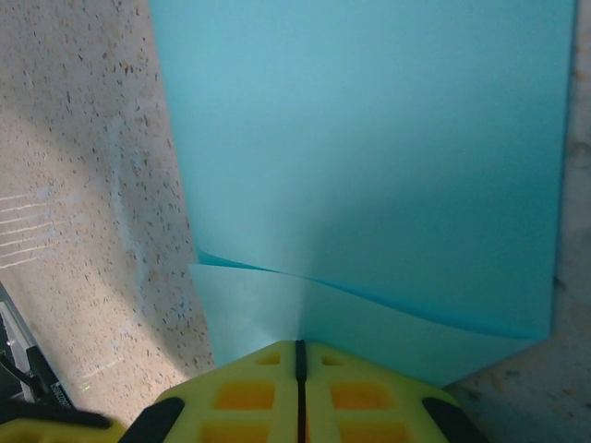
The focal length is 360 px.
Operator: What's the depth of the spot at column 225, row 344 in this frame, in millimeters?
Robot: 121
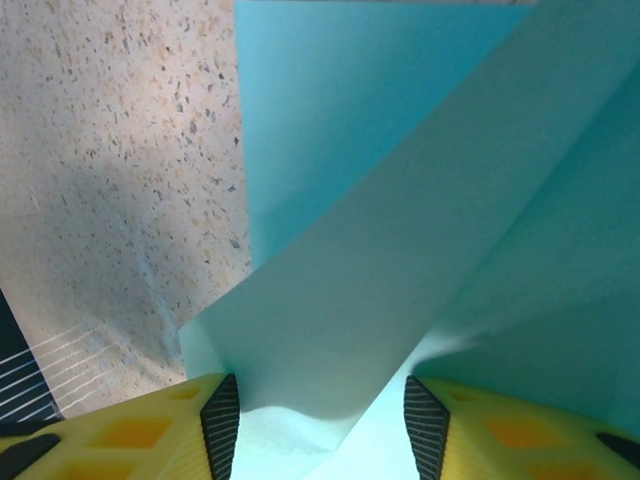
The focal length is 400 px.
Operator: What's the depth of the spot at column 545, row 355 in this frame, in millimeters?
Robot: 68
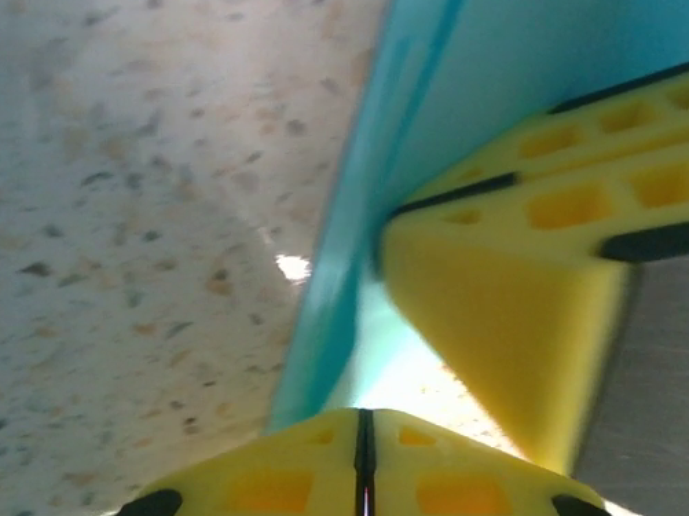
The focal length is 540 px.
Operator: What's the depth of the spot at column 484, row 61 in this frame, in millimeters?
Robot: 89
